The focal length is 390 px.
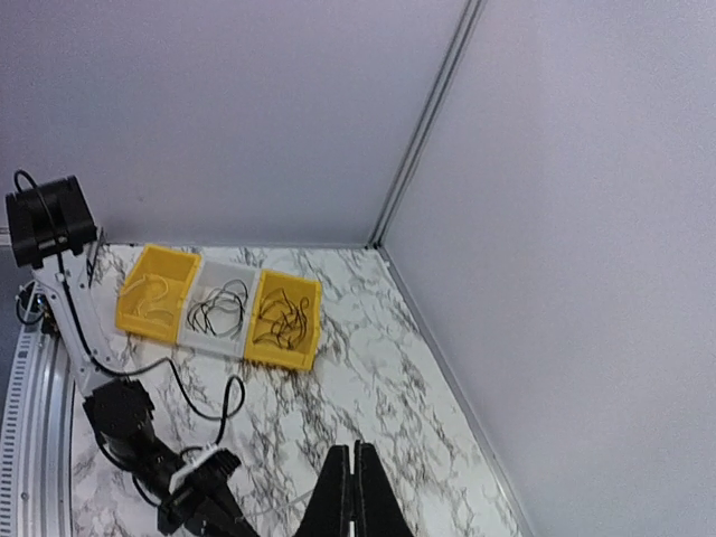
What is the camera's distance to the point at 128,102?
633 mm

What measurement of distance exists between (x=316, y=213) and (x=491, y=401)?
2.001ft

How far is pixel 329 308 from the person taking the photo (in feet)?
2.70

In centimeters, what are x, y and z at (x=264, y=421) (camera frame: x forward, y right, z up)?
(58.6, -13.8, -25.4)

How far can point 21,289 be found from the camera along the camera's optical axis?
0.58 m

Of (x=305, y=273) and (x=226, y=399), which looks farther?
(x=305, y=273)

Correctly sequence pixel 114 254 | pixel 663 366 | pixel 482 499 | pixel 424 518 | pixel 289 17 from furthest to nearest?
pixel 114 254
pixel 289 17
pixel 482 499
pixel 424 518
pixel 663 366

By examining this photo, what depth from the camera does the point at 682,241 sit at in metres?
0.36

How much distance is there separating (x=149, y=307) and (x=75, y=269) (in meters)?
0.37

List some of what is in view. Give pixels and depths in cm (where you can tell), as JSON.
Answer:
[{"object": "yellow bin", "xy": [285, 319], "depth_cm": 75.3}, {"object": "cable", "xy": [279, 503]}, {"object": "pale bin", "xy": [219, 304], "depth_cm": 73.8}]

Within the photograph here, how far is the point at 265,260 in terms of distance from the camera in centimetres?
87.9

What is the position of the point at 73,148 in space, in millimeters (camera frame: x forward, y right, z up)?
(645, -582, 247)

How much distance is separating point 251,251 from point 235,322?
8.77 inches

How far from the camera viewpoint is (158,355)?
608 millimetres

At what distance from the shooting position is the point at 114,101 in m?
0.62

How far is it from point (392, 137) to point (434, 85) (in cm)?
16.2

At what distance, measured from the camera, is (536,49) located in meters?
0.56

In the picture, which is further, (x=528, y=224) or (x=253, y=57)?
(x=253, y=57)
